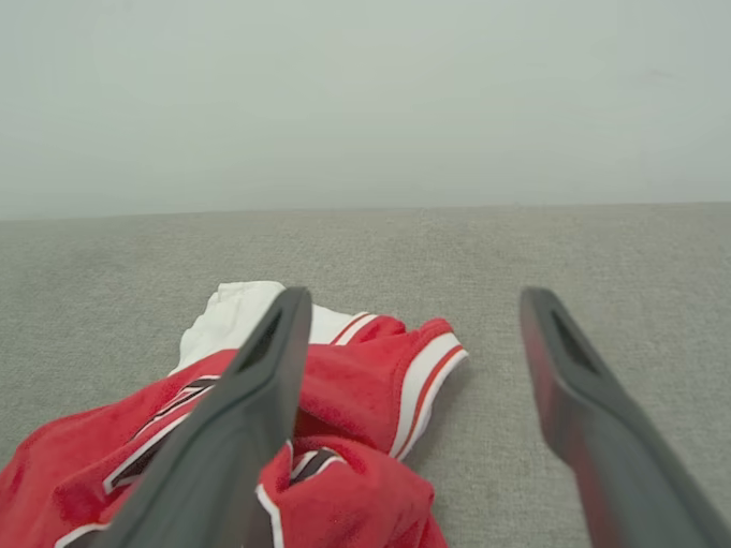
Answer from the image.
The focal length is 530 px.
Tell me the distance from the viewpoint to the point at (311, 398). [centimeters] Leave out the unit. 20.6
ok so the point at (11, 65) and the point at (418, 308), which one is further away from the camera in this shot point at (11, 65)
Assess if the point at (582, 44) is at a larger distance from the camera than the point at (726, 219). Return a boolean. True
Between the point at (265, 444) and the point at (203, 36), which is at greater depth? point at (203, 36)
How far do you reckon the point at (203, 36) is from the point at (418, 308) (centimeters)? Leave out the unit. 44.8
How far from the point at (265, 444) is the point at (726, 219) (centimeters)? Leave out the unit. 44.7
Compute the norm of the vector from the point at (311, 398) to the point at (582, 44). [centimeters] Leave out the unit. 49.2
